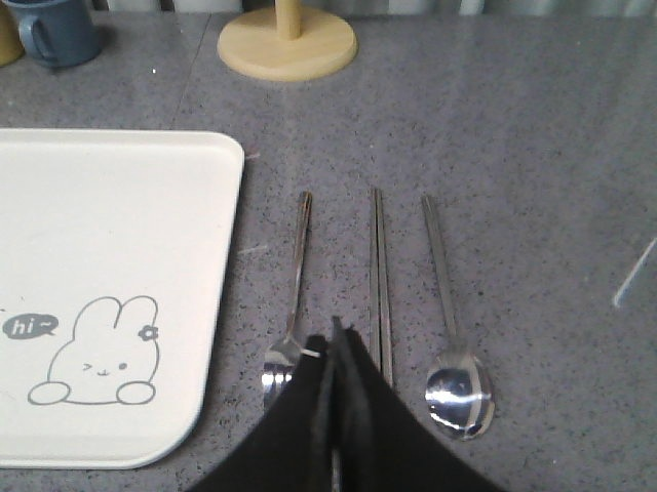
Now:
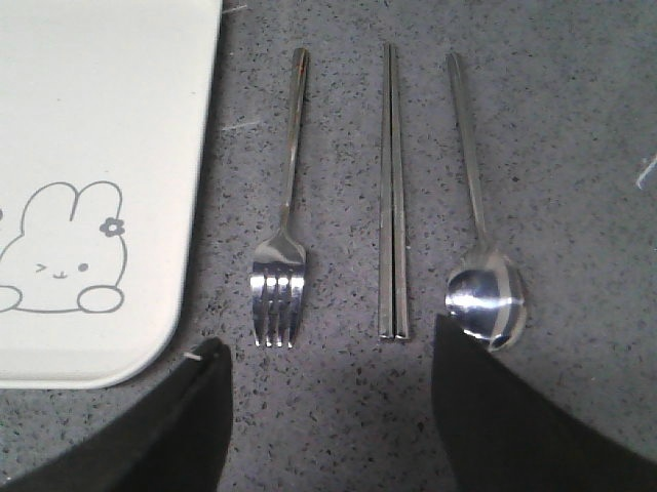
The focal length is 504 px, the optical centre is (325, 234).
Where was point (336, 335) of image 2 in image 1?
hidden
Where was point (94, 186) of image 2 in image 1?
[135, 299]
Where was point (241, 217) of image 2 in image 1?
[255, 324]
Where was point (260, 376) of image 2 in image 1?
hidden
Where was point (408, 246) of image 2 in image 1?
[393, 348]
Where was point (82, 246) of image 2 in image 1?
[123, 349]
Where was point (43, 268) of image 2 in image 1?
[89, 367]
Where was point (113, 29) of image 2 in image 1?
[156, 177]
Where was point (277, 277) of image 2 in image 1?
[284, 374]
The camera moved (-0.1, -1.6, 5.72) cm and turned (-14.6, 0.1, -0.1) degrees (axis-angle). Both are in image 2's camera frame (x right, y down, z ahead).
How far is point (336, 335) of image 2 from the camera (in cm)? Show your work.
Match in image 1: hidden, so can't triangulate
Depth by eye ≈ 22.7 cm
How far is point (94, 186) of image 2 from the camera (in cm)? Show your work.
Match in image 1: (135, 299)
Lens distortion: small
With the camera's turn undone = (135, 299) rotated by (14.6, -0.1, 0.1) degrees = (134, 170)
Shift in x = 134 - 94 = 40 px
Pixels from centre = 134 - 325 = -191 px
Depth = (focal length × move right - pixels from centre × move ahead) / shift = (504 × (-0.1) - (-191) × 5.72) / 40 = (-50.4 - (-1092.52)) / 40 = 1042.12 / 40 = 26.1 cm
